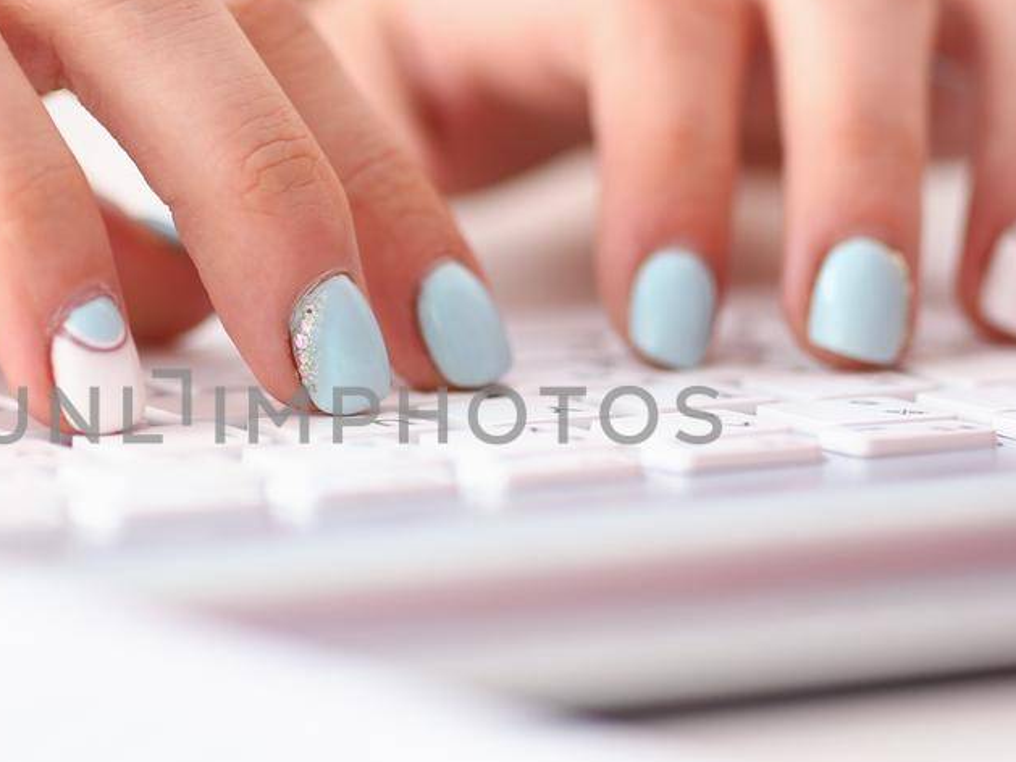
nearer item, the spot at (834, 267) vs the spot at (931, 528) ... spot at (931, 528)
nearer item, the white keyboard vs the spot at (121, 701) ... spot at (121, 701)
3D distance between the white key @ (159, 498) and the white keyboard @ (454, 441) (cm) ... 4.2
d(the spot at (286, 557), the spot at (121, 701)) (cm) ... 2.6
true distance the spot at (834, 267) to the spot at (931, 528) (cm) ... 8.9
the white key @ (159, 498) camera depth (cm) ... 31.4
measured depth of the spot at (286, 557) (cm) ... 30.5
